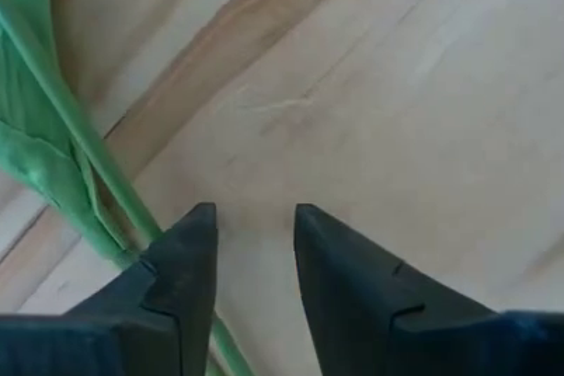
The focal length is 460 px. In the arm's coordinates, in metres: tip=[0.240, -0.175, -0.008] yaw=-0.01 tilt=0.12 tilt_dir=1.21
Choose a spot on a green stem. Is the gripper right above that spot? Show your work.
Green stem: pixel (91, 142)
Going straight down, the gripper lands at: (256, 213)
Offset right in the picture ~ -0.039 m
Offset up in the picture ~ 0.022 m
Picture right, in the arm's axes = (cos(yaw), sin(yaw)) = (cos(-0.01), sin(-0.01)) = (1.000, -0.010)
Picture up, in the arm's axes = (-sin(yaw), cos(yaw)) = (0.010, 1.000)
Move = offset right * picture right + offset up * picture up = -0.039 * (1.000, -0.010) + 0.022 * (0.010, 1.000) = (-0.039, 0.022) m
Target = tip + move = (0.240, -0.175) + (-0.039, 0.022) = (0.201, -0.153) m
Distance to move = sqrt((-0.039)**2 + 0.022**2) = 0.045 m
Lined up (within 0.02 m)? 0.045 >= 0.02, so no
